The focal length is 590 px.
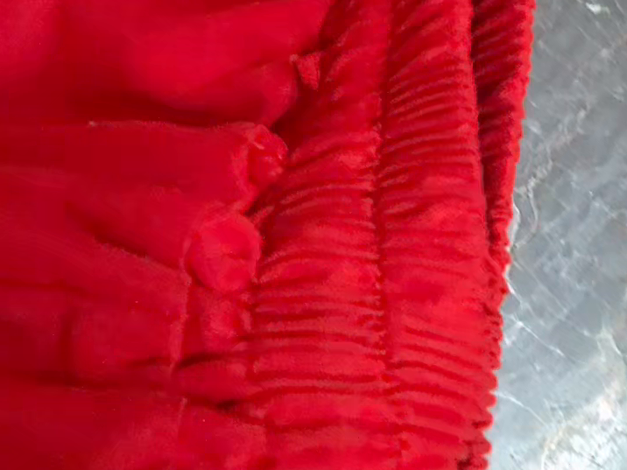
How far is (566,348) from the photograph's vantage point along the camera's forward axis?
0.251 metres

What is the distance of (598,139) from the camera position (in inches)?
10.80

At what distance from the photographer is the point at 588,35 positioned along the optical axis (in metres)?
0.286

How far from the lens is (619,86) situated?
0.281 m

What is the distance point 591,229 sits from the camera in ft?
0.866

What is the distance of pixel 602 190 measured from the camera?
268mm

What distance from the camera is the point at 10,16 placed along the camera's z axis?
23.4 cm

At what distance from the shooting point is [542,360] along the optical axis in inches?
9.84

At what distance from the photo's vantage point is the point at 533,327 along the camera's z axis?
0.830 feet
